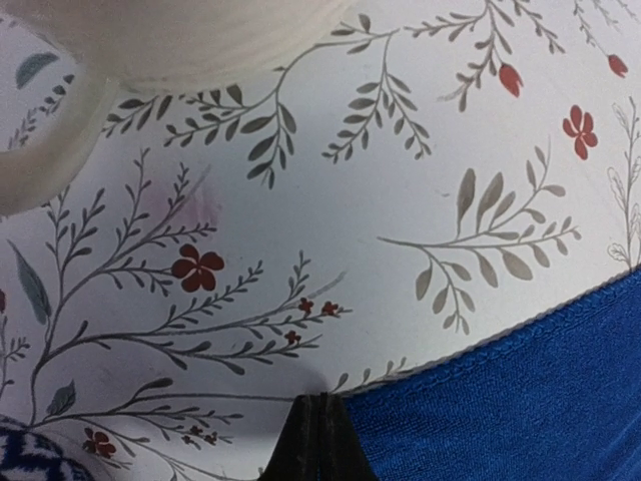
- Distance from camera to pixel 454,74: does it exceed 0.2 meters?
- no
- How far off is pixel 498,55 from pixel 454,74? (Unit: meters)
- 0.018 meters
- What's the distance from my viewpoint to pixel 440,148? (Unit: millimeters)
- 87 millimeters
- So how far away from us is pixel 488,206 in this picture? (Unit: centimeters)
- 8.9 centimeters
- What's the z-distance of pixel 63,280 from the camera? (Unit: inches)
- 3.6 inches
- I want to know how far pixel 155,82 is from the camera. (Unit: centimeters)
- 7.0 centimeters
